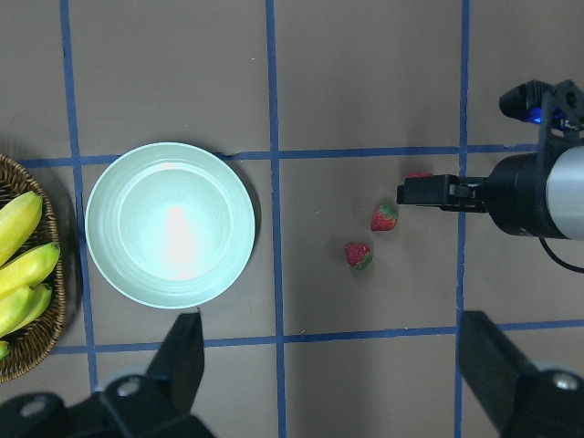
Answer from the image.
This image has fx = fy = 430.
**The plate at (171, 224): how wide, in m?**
0.194

